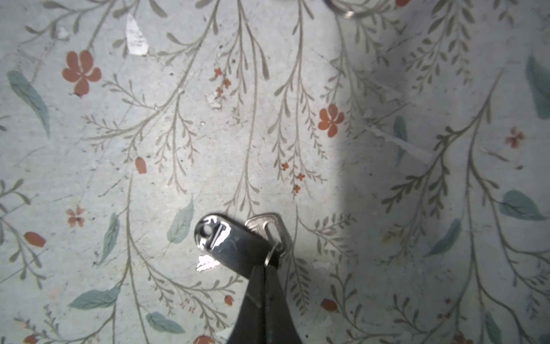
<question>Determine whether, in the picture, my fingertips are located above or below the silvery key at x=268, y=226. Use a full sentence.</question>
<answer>In the picture, the fingertips are below the silvery key at x=268, y=226.</answer>
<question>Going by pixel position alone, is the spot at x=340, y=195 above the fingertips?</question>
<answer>Yes.</answer>
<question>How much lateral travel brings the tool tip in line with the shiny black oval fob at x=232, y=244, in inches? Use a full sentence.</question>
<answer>The arm's lateral step to align the jaws with the shiny black oval fob at x=232, y=244 is 0.7 in left.</answer>
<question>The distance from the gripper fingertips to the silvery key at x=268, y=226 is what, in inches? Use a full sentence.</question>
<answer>The straight-line distance between the gripper tips and the silvery key at x=268, y=226 is 0.9 in.</answer>
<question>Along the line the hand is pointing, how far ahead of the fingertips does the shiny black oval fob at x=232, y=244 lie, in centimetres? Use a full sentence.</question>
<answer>Counting only the direction the gripper points, the shiny black oval fob at x=232, y=244 is ahead of the jaw tips by 1.4 cm.</answer>
